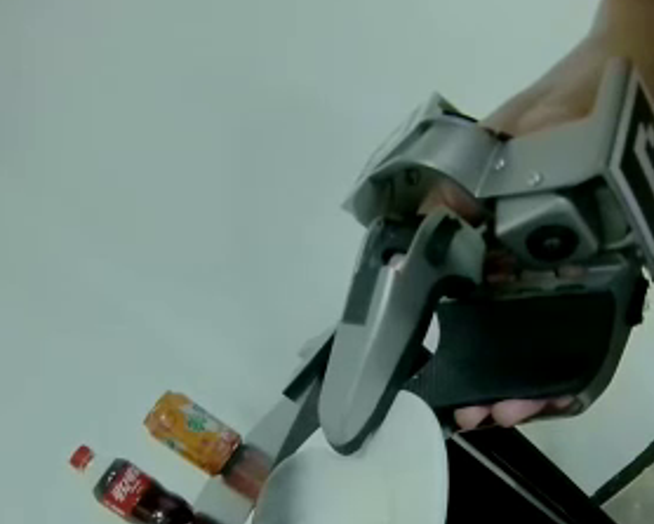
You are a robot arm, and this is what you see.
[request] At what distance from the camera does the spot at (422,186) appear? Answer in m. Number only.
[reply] 0.165
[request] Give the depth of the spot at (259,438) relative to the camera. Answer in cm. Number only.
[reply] 35.8
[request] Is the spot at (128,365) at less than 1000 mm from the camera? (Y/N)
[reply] Y.
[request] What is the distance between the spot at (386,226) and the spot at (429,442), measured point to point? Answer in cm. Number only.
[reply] 10.4
